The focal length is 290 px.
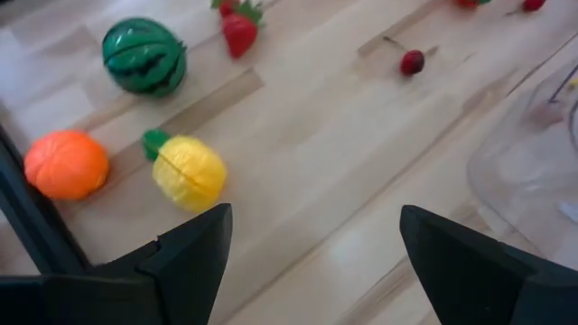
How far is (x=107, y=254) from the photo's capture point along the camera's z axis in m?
0.23

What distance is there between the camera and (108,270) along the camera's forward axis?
0.196ft

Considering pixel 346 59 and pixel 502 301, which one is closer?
pixel 502 301

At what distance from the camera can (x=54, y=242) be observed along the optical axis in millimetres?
209

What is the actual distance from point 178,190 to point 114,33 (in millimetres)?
128

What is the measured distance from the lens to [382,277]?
0.806 feet

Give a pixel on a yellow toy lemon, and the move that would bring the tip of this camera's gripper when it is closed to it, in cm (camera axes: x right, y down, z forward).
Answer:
[188,170], offset (-8.4, -1.6, 10.1)

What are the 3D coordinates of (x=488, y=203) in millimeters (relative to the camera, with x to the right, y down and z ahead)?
(183, 35, 270)

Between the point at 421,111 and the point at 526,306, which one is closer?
the point at 526,306

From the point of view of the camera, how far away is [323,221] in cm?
25.3

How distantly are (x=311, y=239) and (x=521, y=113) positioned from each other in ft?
0.83

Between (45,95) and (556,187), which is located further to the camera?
(556,187)

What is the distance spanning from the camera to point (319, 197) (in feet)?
0.84

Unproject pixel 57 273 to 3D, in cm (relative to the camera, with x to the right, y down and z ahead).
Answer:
(-16.6, 7.6, 20.5)

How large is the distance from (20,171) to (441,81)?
1.252 ft

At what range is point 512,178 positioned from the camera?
278 millimetres

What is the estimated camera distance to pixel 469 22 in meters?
0.32

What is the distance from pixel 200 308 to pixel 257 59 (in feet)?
0.82
